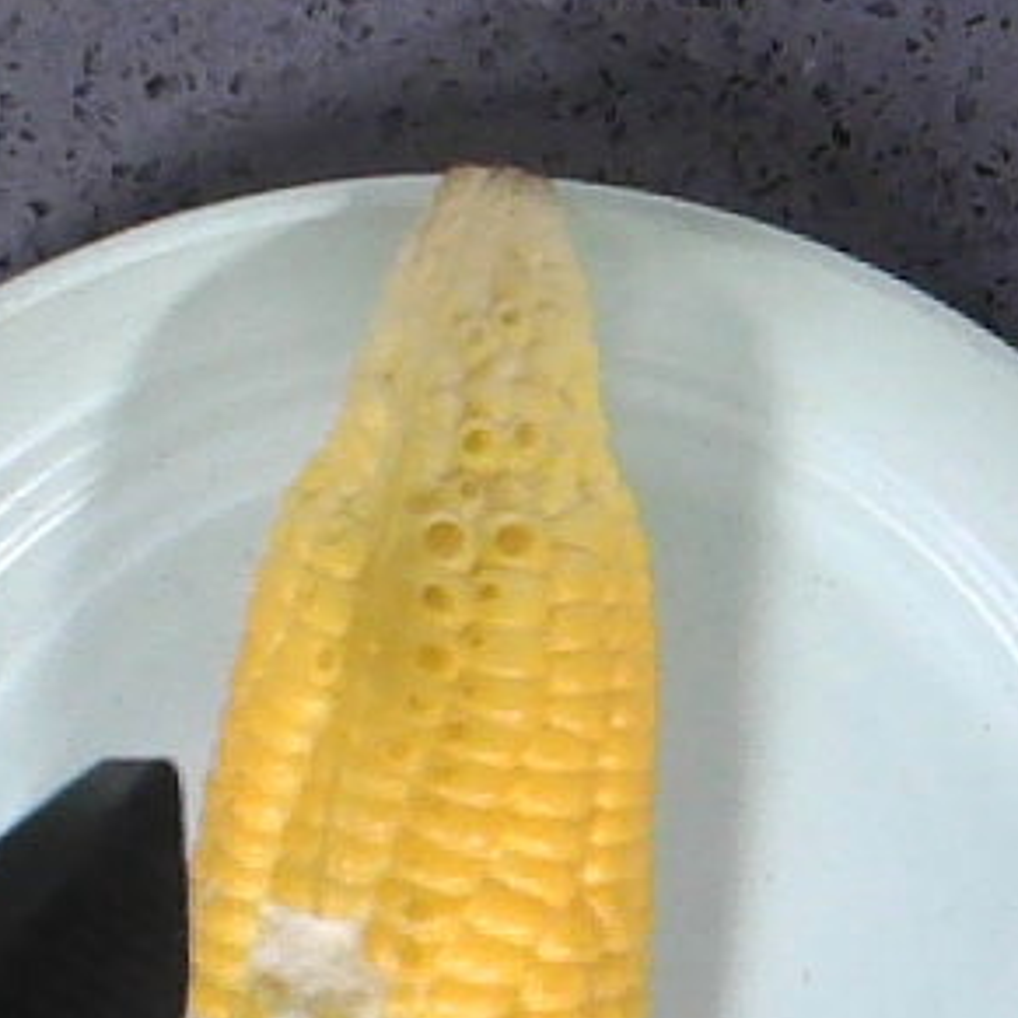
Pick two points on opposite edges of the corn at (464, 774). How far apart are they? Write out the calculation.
Physical size: about 3.8 cm
Endpoints: (222, 752), (654, 792)
Size in pixels = sqrt((654 - 222)^2 + (792 - 752)^2) = 434 px
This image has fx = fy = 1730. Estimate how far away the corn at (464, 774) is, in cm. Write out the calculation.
Distance = focal length * physical size / size in pixels = 1730 * 3.8 / 434 = 15.1 cm
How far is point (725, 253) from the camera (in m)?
0.17
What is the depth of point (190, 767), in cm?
18.1
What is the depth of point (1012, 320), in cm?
20.0
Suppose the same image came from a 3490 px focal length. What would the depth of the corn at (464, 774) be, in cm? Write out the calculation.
Distance = focal length * physical size / size in pixels = 3490 * 3.8 / 434 = 30.6 cm
